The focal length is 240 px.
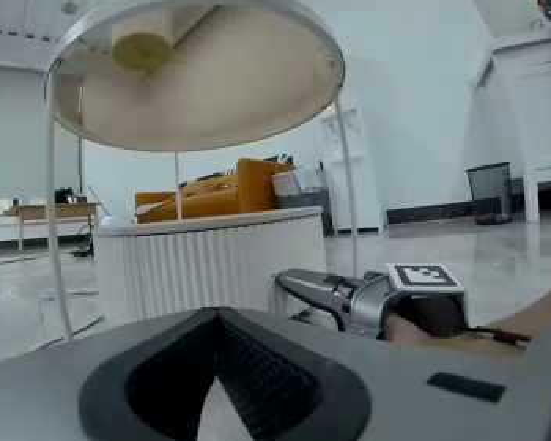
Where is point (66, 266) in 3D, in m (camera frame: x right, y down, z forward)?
(-1.026, 0.275, 0.909)

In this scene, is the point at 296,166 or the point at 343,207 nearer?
the point at 343,207

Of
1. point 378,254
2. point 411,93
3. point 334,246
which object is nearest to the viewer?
point 378,254

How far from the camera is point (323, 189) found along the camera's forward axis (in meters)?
1.472

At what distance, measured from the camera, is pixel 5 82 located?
1.509 metres

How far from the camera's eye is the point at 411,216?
1574 mm

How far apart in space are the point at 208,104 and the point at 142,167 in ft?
11.224

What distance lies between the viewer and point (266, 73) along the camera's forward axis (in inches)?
14.70

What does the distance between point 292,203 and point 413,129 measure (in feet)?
3.222

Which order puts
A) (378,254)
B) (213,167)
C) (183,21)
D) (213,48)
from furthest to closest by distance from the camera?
(213,167)
(378,254)
(213,48)
(183,21)

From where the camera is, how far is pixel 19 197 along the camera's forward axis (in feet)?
6.165

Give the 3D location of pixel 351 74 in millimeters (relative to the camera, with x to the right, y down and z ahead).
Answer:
(635, -1083, 1656)

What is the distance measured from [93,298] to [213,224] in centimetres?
54.0

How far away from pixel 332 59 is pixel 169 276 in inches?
15.54

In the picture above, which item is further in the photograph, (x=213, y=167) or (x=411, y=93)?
(x=213, y=167)

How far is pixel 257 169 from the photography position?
5.133ft

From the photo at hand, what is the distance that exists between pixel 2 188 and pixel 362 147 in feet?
12.567

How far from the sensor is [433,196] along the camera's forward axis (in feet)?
4.948

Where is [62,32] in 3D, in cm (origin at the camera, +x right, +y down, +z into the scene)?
(-275.3, -256.3, 176.1)

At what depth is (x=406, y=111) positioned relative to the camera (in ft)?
4.963

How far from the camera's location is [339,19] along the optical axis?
161.1cm

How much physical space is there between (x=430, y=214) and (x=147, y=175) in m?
3.517

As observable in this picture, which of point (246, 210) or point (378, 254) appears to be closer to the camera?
point (378, 254)
